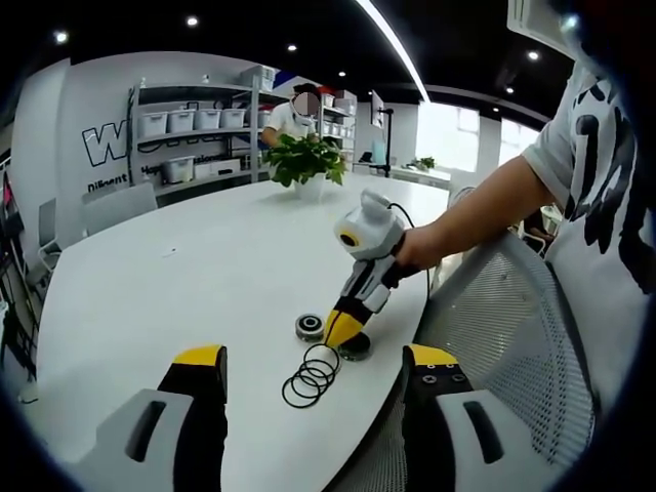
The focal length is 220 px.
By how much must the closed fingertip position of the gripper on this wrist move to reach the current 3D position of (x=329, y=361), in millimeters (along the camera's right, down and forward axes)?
(4, 86, 139)

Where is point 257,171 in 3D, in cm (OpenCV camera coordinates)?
(-83.5, -98.7, 256.3)

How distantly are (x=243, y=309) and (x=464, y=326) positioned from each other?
342 millimetres

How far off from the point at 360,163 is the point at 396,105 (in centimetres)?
408.8

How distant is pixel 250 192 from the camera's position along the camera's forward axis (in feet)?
3.686

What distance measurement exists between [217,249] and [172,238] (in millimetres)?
214

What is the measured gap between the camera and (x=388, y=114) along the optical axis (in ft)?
6.068

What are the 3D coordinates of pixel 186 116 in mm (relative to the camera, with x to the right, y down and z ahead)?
(-1355, -1312, 1528)

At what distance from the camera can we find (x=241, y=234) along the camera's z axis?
1.996 feet

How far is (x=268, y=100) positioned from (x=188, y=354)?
3384 millimetres

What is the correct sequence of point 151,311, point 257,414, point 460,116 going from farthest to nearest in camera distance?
point 460,116, point 151,311, point 257,414

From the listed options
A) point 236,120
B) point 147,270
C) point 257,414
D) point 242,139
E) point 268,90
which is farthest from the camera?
point 242,139

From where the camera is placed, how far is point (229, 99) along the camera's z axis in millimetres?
2234

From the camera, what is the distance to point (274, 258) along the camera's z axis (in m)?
0.486

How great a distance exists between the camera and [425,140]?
14.683 ft

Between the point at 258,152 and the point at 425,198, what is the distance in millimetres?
2279

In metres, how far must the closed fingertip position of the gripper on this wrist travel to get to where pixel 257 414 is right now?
0.156

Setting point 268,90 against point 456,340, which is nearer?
point 456,340

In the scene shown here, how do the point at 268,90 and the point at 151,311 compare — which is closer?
the point at 151,311

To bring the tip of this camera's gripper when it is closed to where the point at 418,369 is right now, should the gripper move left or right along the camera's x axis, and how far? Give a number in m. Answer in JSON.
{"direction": "right", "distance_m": 0.039}

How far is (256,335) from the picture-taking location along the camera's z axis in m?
0.285

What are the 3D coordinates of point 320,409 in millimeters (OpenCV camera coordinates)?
(-3, 177, 192)

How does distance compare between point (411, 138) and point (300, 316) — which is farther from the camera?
point (411, 138)

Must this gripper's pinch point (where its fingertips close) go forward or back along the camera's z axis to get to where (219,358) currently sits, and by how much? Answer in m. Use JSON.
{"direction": "back", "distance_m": 0.026}

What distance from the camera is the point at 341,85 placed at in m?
4.027

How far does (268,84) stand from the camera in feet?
7.209

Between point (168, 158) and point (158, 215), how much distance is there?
6.144 feet
